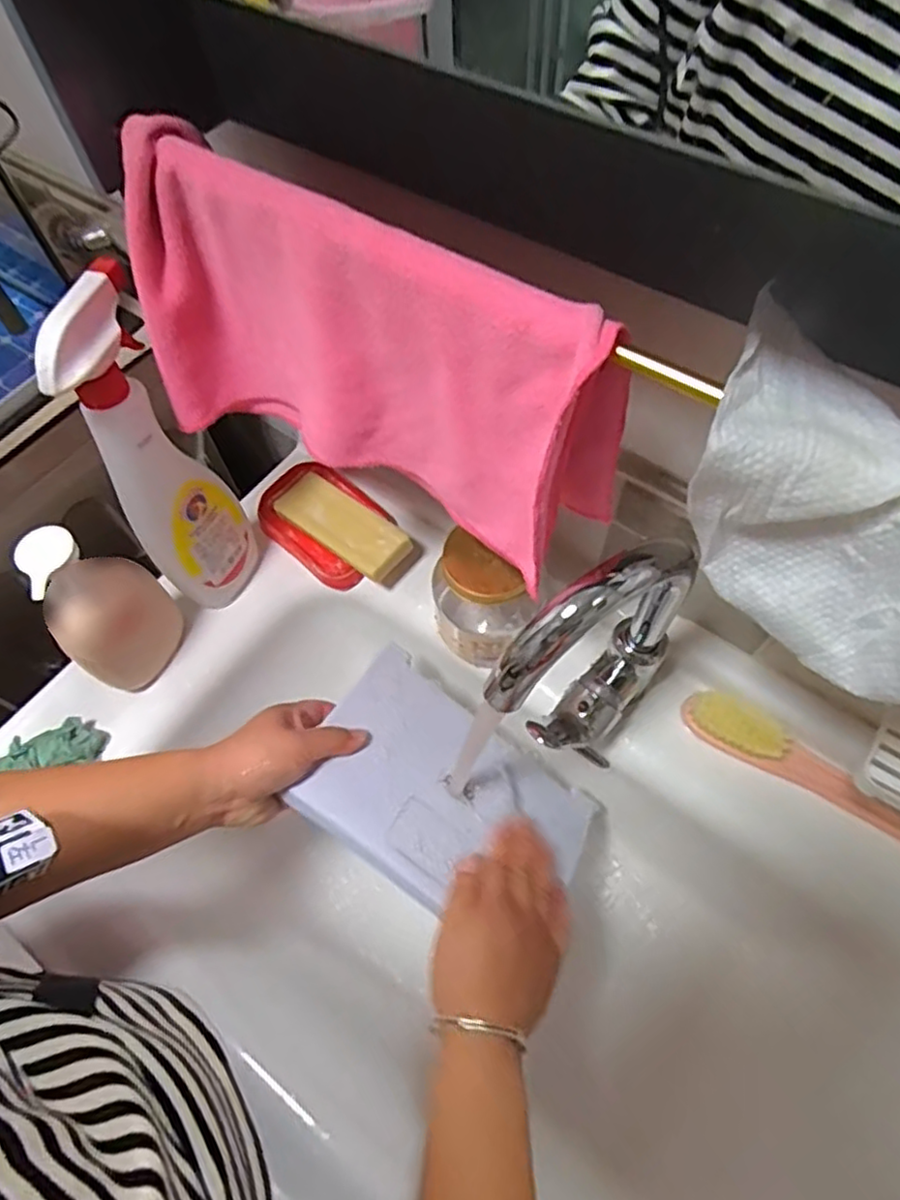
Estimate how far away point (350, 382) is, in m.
0.349
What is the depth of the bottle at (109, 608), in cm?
51.5
